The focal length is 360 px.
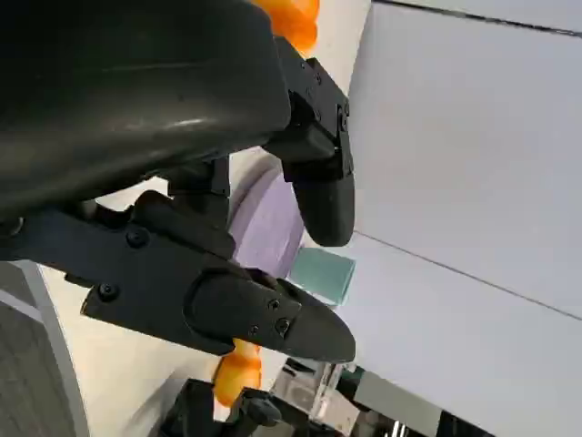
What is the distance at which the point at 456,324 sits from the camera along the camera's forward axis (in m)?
0.709

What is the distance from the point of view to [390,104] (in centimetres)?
60.5

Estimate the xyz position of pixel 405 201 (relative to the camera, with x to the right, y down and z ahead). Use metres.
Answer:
(0.201, -0.034, 0.660)

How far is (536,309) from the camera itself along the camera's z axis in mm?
612

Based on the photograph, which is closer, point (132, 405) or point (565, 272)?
point (132, 405)

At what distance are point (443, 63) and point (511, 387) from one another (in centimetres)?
62.8

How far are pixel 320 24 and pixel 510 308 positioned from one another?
1.877 ft

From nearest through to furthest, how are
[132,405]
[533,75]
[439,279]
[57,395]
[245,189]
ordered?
[132,405] < [245,189] < [533,75] < [439,279] < [57,395]

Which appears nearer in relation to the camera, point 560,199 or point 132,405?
point 132,405

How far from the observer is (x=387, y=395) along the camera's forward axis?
5.215ft

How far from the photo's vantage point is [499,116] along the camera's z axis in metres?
0.528

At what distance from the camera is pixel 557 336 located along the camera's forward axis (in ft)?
2.008

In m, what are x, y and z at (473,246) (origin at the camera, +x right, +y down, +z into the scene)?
(0.312, 0.046, 0.627)

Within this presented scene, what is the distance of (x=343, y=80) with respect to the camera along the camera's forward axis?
55.7cm

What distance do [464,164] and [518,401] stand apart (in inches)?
19.69

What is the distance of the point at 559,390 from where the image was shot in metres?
0.651

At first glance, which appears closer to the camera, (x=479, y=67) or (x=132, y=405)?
(x=132, y=405)

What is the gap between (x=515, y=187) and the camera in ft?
1.818

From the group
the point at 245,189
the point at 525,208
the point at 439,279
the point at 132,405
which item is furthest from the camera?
the point at 439,279

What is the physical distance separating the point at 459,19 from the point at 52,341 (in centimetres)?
60.1

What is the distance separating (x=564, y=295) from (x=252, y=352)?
0.511 m

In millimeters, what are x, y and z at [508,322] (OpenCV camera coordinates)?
(389, 189, 649)

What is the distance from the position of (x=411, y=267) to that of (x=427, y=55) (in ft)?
1.261
